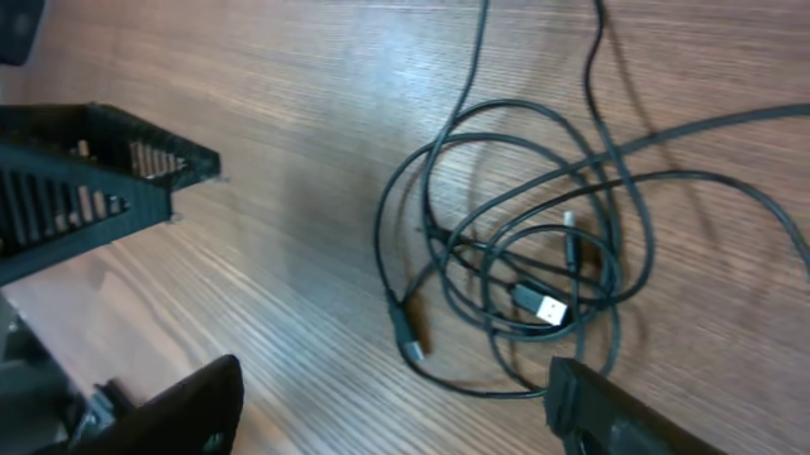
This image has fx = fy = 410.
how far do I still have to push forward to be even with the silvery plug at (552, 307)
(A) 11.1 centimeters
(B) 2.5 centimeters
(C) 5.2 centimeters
A
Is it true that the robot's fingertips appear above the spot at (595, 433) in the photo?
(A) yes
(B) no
A
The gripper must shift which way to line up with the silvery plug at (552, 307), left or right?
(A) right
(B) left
A
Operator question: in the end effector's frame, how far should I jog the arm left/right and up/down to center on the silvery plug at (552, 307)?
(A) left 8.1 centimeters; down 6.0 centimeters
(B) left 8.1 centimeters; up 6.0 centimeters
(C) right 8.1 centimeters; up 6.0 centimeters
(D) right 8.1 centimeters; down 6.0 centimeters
D
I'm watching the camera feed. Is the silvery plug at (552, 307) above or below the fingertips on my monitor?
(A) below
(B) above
B
